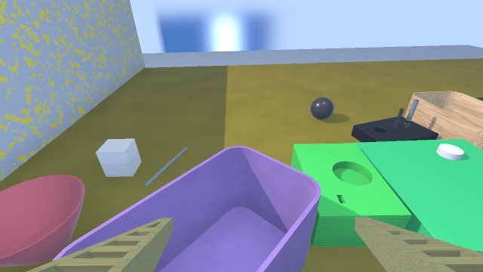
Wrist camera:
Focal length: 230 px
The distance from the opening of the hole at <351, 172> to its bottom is 0.9 cm.
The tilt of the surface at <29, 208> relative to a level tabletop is 60°.
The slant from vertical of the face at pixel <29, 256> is 29°.
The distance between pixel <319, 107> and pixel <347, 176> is 17.8 cm.
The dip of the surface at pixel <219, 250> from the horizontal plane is 0°.
